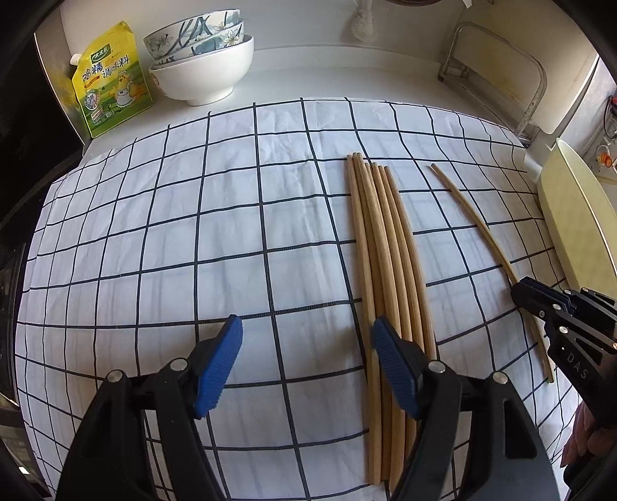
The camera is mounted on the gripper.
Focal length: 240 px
By my estimate, point x=178, y=202 is 16.2 centimeters from the camera.
Looking at point x=277, y=321 and the checked cloth @ x=193, y=239, the one further back is the checked cloth @ x=193, y=239.
The vector from the checked cloth @ x=193, y=239 to the single chopstick @ x=484, y=231 has a length of 23.0 centimeters.
